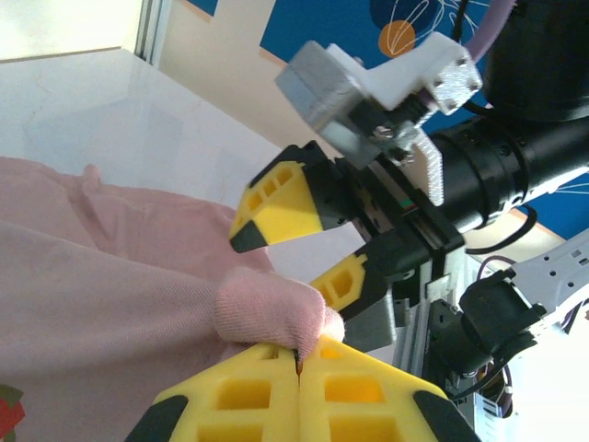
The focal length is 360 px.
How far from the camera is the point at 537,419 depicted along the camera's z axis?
19.17 inches

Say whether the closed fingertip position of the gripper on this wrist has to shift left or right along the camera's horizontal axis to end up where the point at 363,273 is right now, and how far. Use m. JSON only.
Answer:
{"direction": "right", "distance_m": 0.028}

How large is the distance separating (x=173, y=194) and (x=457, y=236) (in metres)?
0.408

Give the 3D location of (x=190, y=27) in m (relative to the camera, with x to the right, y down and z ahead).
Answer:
(-0.214, -0.398, 0.740)

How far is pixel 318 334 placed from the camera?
87mm

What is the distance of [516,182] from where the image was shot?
18.6 centimetres

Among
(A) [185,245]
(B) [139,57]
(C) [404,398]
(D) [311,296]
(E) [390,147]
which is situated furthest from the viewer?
(B) [139,57]

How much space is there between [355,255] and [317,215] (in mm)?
69

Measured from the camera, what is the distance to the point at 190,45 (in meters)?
0.760

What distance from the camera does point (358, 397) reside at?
0.073 meters

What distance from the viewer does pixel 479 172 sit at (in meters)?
0.180

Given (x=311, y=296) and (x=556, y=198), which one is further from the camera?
(x=556, y=198)

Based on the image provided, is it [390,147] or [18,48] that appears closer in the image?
[390,147]

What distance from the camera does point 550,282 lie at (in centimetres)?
38.4

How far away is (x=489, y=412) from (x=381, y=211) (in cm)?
43.6

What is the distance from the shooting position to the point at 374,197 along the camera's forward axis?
178 mm

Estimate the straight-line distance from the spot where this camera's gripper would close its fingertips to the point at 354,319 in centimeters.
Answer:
6.4

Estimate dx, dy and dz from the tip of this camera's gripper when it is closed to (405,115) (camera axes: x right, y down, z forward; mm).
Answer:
(38, -73, 36)

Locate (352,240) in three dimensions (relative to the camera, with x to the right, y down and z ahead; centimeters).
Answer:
(9.5, 3.3, 59.6)

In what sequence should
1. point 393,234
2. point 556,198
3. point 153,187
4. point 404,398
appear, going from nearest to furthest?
point 404,398, point 393,234, point 153,187, point 556,198

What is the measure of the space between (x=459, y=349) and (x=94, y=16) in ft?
2.612

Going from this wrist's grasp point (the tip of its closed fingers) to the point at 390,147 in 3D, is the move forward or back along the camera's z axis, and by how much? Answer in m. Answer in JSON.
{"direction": "forward", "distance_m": 0.046}

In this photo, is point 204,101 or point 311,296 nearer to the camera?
point 311,296

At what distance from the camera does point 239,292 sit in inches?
3.73

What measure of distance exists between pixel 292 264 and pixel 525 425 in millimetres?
371

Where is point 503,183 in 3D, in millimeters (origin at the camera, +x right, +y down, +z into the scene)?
(106, -19, 183)

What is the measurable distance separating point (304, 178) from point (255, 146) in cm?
49.1
